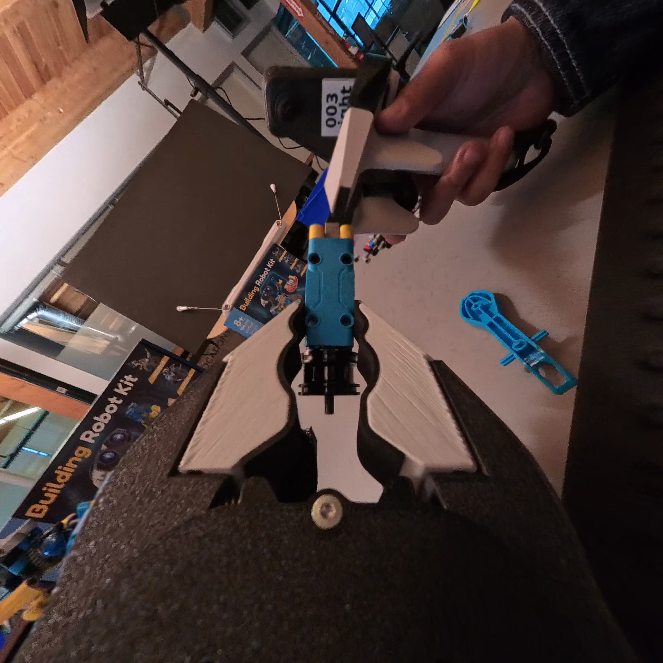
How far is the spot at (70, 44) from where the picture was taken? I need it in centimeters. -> 300.9 centimeters
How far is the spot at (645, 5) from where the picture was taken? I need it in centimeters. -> 15.8 centimeters
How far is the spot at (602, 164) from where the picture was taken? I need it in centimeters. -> 18.9 centimeters
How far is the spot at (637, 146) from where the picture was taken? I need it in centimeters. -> 15.5 centimeters
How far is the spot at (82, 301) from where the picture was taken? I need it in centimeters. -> 393.1 centimeters
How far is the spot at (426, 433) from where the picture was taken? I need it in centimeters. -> 7.1 centimeters
